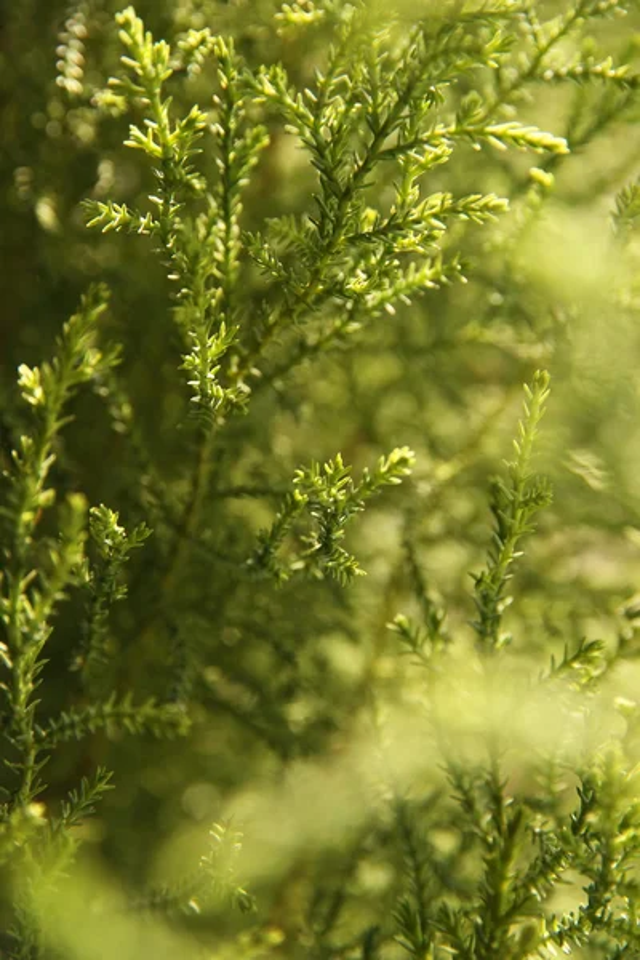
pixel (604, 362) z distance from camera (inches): 17.8
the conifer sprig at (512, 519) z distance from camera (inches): 13.6
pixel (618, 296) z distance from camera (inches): 16.9
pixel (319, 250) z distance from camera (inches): 13.4
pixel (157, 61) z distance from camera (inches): 12.9
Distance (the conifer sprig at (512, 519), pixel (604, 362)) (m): 0.126
